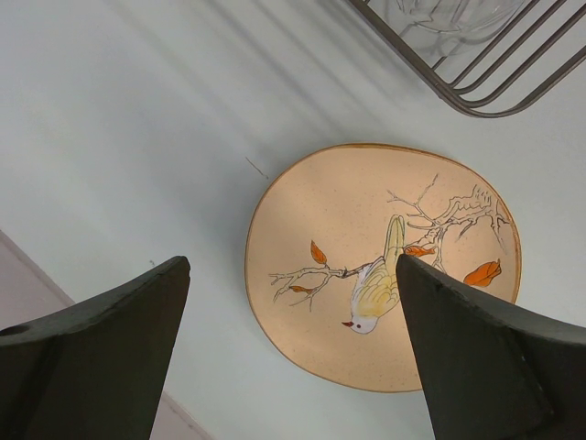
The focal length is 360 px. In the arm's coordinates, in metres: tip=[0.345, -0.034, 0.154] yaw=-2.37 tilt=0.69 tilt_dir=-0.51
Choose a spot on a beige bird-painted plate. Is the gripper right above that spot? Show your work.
Beige bird-painted plate: at (332, 226)
Where the gripper would land: (330, 204)
Error right in the picture ≈ 0.002 m
Error up in the picture ≈ -0.019 m
Picture right, in the arm's axes = (cos(yaw), sin(yaw)) = (cos(-2.37), sin(-2.37)) = (-0.717, -0.697)
Picture up, in the arm's axes = (-sin(yaw), cos(yaw)) = (0.697, -0.717)
Move = error right × picture right + error up × picture up = 0.002 × (-0.717, -0.697) + (-0.019) × (0.697, -0.717) = (-0.015, 0.012) m
Target = tip + move = (0.345, -0.034) + (-0.015, 0.012) = (0.330, -0.022) m
Length of the move = √((-0.015)² + 0.012²) = 0.019 m
Lined up (within 0.02 m)? 0.019 < 0.02, so yes
